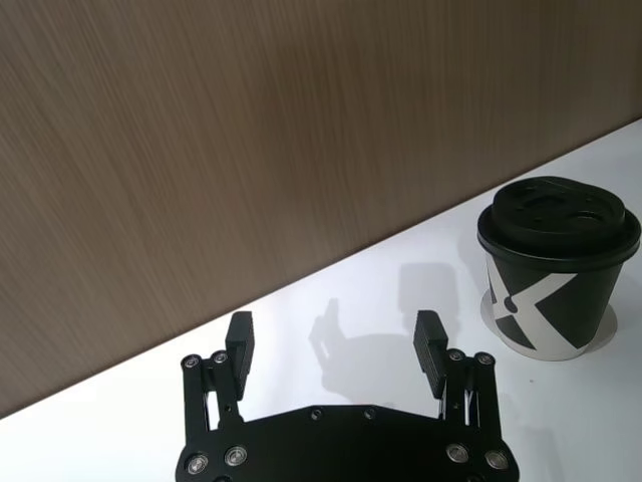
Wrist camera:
Input: Find the distance between the point at <408, 343> and the camera. Report lengths in millimeters.
Output: Approx. 318 mm
Input: Find the distance between the point at <308, 436> and the camera. Report lengths in millimeters.
Output: Approx. 114 mm
Input: Find the distance between the point at <233, 306> and the camera. Report lengths in millimeters.
Output: Approx. 400 mm
Input: Find the distance between the point at <438, 271> and the camera. Report lengths in millimeters.
Output: Approx. 389 mm
Input: Find the distance between the point at <482, 374> and the camera. Report lengths in millimeters.
Output: Approx. 143 mm
Input: Find the distance between the point at <46, 242> and the camera. Report lengths in millimeters.
Output: Approx. 299 mm
Input: Compute the depth of the point at <630, 311> in camera coordinates. Report lengths in millimeters.
Output: Approx. 279 mm
Input: Estimate how far the point at <482, 374> lies from the point at <46, 242> in the physical scene. Report lengths in millimeters.
Output: Approx. 314 mm
